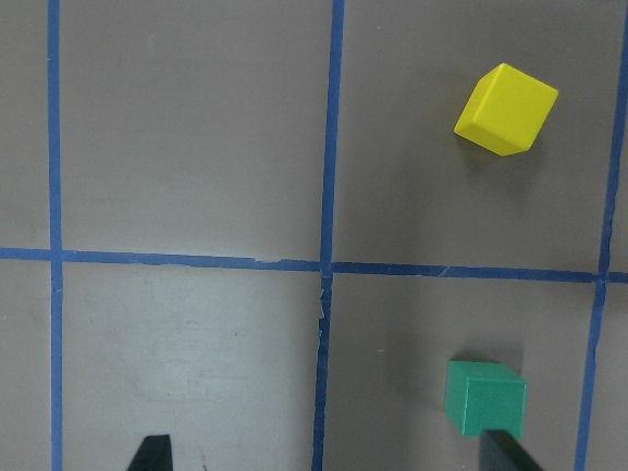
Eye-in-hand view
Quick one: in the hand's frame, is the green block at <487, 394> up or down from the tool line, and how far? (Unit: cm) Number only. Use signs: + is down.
7.5
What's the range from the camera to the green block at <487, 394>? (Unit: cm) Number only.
40.3
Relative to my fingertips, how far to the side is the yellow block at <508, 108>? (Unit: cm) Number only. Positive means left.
-15.6
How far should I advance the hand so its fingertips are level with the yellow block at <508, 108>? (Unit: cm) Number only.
23.9
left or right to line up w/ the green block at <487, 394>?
right
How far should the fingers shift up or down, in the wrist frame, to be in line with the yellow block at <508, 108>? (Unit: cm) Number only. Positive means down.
-14.8
